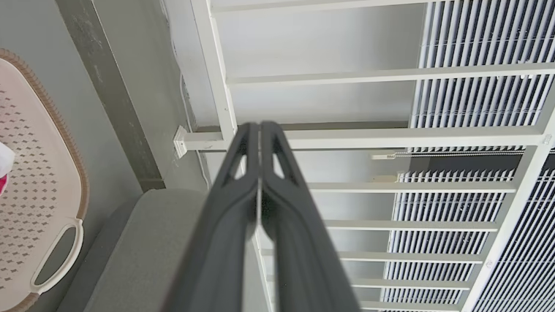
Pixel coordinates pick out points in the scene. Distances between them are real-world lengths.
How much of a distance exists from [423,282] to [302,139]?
33.62 inches

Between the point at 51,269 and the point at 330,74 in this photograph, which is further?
the point at 330,74

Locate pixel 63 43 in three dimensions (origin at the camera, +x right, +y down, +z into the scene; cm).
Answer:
(-42.5, -22.2, 64.6)

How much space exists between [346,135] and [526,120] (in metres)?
0.471

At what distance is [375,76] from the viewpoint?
86.7cm

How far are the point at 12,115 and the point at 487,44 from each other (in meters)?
0.955

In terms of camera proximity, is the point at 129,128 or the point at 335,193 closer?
the point at 129,128

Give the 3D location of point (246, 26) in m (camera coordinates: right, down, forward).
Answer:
(-0.095, -0.393, 1.041)

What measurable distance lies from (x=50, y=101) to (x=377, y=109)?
0.978 meters

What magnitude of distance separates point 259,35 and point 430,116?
54.2cm

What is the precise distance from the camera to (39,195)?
51.1 cm

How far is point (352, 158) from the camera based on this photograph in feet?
4.274

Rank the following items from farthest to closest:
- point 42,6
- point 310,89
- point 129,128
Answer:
1. point 310,89
2. point 129,128
3. point 42,6

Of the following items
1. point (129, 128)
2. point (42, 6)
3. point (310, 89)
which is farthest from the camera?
point (310, 89)

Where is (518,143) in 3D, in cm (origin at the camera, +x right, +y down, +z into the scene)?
(63.4, -3.5, 98.4)

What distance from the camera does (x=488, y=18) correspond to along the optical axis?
0.798 meters

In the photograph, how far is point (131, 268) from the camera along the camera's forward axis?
63.5cm

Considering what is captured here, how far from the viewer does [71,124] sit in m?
0.685

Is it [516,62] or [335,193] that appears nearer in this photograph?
[516,62]

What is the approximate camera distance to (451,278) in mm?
1495

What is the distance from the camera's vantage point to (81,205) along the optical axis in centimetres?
51.7

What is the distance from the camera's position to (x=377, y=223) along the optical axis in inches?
51.09

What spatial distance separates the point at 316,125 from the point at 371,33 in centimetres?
35.4
